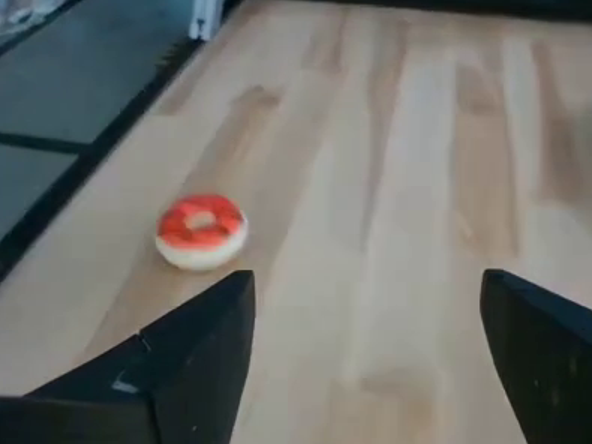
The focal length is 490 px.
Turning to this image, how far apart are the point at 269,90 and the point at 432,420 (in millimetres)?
285

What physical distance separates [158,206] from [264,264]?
83 mm

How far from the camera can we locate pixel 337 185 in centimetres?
31.3

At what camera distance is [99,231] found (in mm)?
295

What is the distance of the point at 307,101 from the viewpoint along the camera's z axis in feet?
1.263

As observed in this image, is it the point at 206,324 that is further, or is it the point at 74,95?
the point at 74,95

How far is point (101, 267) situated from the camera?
0.903 ft

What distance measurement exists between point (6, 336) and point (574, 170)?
13.57 inches

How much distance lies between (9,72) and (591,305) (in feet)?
8.223

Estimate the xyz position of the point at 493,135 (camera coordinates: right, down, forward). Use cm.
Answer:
(14.4, -6.3, 34.4)

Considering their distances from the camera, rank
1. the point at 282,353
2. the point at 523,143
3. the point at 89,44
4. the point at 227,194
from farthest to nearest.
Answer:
the point at 89,44 → the point at 523,143 → the point at 227,194 → the point at 282,353

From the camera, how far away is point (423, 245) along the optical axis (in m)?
0.274

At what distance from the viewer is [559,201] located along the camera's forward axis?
29.3 centimetres

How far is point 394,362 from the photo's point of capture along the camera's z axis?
0.739ft

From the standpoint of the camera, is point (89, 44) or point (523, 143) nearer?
point (523, 143)

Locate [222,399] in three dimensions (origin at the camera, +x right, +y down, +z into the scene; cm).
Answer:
(-1.2, 3.0, 8.4)

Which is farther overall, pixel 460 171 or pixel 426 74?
pixel 426 74

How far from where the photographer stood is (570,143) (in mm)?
334

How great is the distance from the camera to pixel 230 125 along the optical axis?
0.367 metres

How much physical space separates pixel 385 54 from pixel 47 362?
1.161 feet

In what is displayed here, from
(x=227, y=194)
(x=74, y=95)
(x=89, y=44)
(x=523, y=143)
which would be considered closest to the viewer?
(x=227, y=194)

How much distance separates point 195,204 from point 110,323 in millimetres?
75

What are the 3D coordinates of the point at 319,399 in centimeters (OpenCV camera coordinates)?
(1.1, 7.8, 21.5)
